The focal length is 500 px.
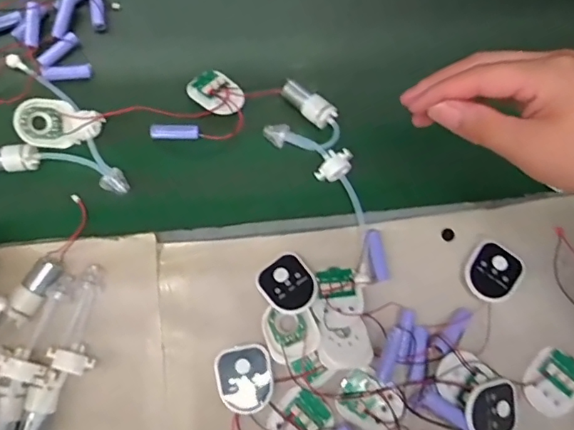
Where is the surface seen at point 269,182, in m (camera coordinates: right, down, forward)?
(-0.018, -0.035, 0.533)

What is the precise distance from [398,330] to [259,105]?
0.903ft

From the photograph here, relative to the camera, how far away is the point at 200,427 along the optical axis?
0.457 meters

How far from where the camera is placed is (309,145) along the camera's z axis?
52.8 centimetres

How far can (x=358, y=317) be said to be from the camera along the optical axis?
1.529 ft

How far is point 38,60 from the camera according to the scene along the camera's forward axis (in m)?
0.549

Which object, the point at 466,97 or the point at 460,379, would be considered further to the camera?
the point at 460,379

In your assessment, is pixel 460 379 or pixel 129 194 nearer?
pixel 460 379

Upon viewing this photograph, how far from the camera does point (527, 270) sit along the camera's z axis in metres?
0.494

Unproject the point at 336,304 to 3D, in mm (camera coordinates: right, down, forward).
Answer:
(46, 83, 468)

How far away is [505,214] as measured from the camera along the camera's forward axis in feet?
1.684

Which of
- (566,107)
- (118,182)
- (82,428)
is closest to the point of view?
(566,107)

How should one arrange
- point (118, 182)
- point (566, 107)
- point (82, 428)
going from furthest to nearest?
point (118, 182) > point (82, 428) > point (566, 107)

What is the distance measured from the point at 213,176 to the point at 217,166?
1.2 cm

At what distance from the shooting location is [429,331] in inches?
18.75

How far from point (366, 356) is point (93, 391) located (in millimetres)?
250

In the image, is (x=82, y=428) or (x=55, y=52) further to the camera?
(x=55, y=52)

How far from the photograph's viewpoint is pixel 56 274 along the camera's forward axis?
46.9cm

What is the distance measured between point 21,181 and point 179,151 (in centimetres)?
16.5

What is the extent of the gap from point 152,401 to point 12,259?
194 millimetres

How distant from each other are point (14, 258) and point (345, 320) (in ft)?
1.063

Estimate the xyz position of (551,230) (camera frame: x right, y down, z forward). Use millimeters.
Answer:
(267, 16, 510)

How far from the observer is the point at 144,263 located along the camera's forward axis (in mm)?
481
